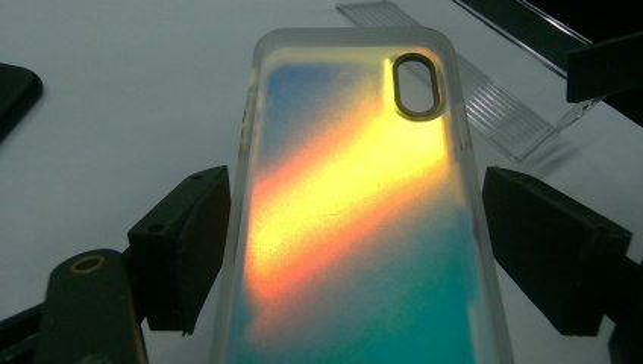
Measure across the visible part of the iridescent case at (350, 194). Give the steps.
True size ≈ 6.6 cm
Opposite edges: (234, 194), (479, 194)
Size in pixels = 479 - 234 = 245 px
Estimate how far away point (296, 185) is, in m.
0.091
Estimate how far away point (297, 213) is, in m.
0.088
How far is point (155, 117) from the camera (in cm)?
20.2
